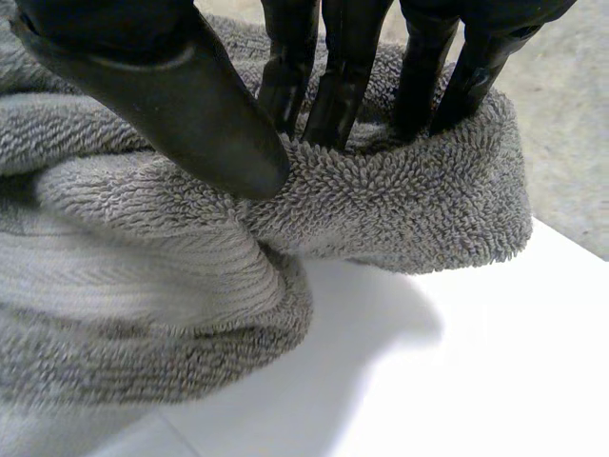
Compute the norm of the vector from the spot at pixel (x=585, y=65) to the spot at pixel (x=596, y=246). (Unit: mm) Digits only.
233
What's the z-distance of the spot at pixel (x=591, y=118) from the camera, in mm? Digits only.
466
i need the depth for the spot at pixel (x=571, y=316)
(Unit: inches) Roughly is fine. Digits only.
14
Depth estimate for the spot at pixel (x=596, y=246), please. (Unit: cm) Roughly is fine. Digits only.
50
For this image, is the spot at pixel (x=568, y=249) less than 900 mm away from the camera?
Yes.
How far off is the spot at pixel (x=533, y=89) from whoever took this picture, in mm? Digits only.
490
